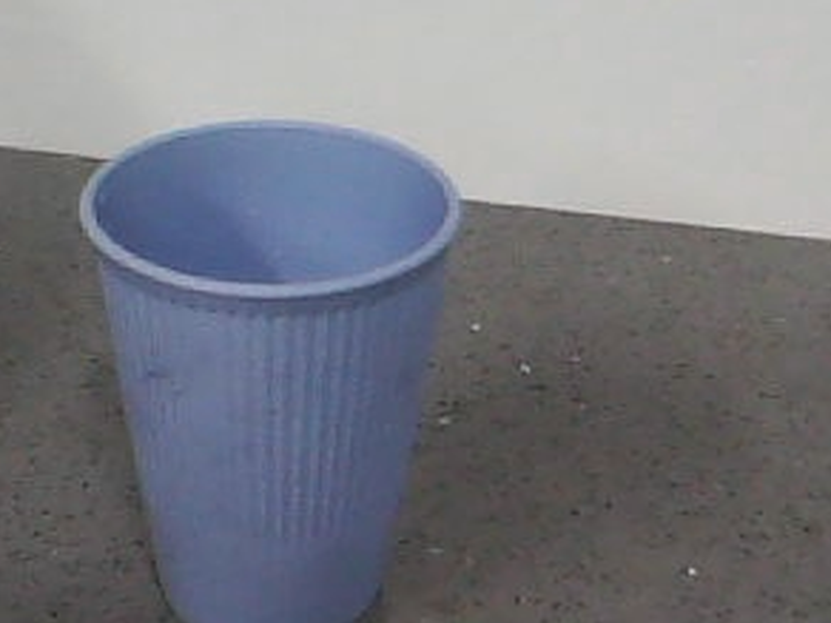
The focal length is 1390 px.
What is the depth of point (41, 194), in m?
0.530
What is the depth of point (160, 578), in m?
0.347
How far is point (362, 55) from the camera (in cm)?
53.3
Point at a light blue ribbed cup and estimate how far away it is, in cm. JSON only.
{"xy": [274, 251], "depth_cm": 34.8}
